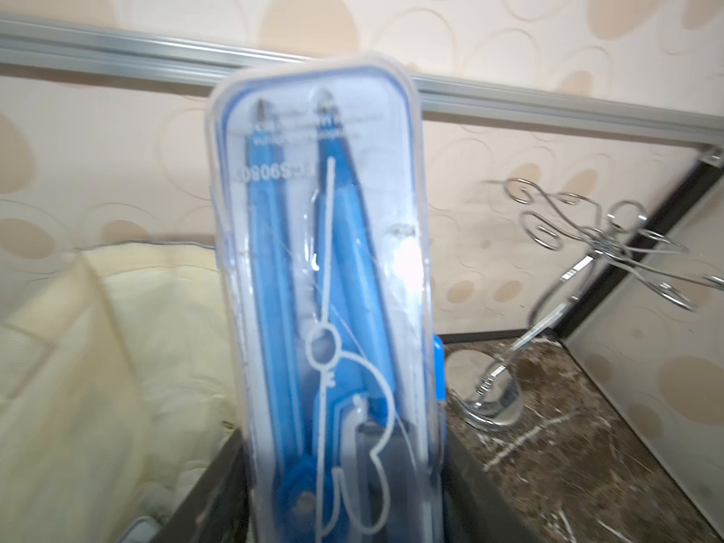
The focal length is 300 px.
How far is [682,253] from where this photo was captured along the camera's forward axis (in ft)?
1.90

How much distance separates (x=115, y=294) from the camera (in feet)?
0.82

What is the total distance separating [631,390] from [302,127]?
84.6 cm

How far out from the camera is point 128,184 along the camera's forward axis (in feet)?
1.11

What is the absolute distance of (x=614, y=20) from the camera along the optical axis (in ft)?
1.19

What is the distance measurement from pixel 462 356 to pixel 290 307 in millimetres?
594

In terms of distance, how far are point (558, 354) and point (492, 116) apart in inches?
21.19

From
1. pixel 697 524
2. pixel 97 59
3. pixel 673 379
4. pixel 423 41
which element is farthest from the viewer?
pixel 673 379

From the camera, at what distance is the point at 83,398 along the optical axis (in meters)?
0.23

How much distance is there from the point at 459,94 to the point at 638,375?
2.130 feet

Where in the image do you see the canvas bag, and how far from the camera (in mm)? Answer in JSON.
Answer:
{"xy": [51, 330], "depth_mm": 196}

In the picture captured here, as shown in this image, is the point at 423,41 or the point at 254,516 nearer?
the point at 254,516

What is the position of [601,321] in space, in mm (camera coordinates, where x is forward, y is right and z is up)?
(709, 523, -104)

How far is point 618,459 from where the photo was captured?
1.770 ft

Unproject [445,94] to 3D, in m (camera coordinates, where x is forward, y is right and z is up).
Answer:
(0.342, 0.090, 0.183)

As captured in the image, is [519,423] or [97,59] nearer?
[97,59]

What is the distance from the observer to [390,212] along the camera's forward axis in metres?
0.07

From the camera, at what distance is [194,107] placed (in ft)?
1.02
